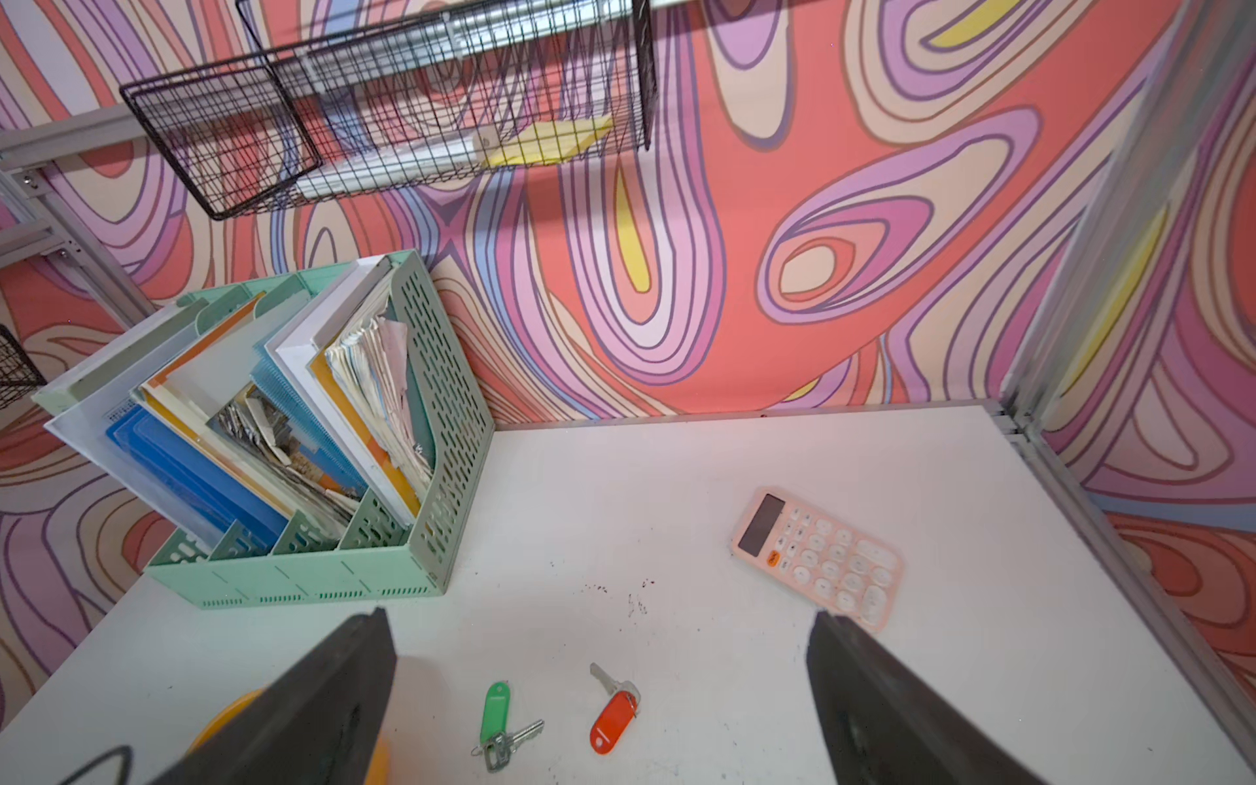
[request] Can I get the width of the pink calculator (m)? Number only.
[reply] 0.085
